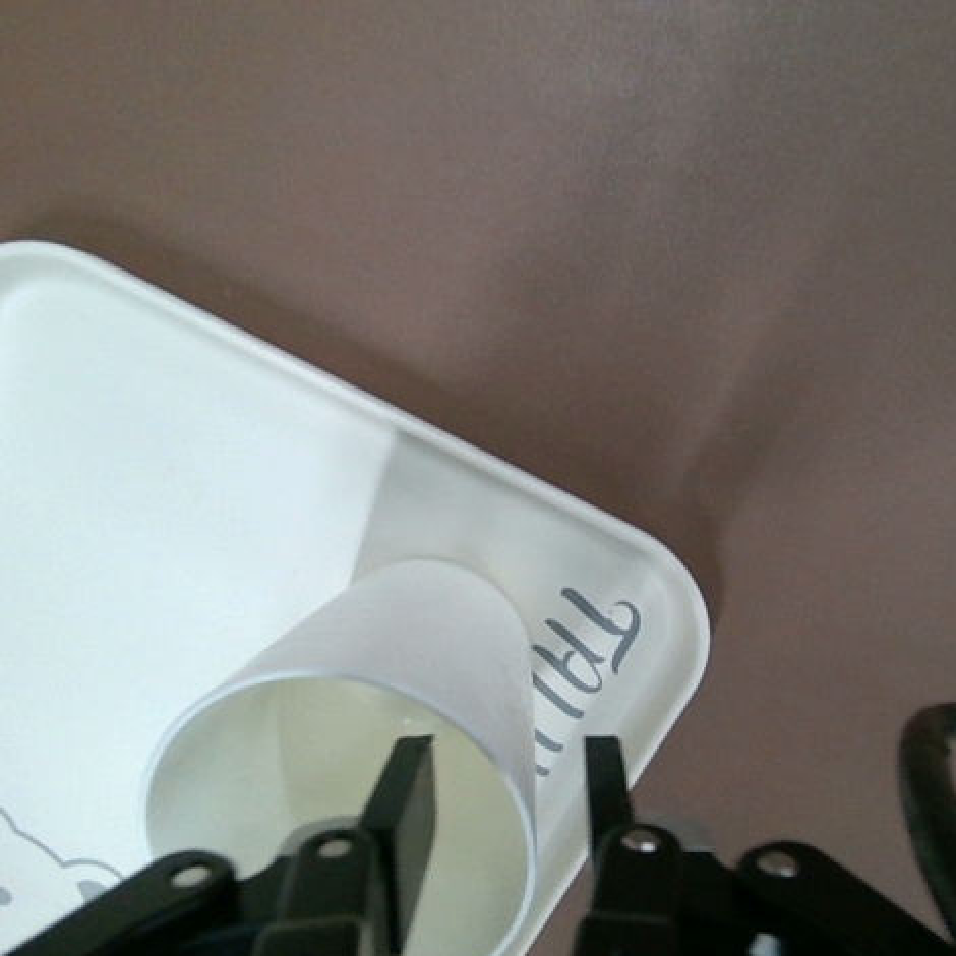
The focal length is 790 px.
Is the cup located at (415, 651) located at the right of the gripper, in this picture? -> nope
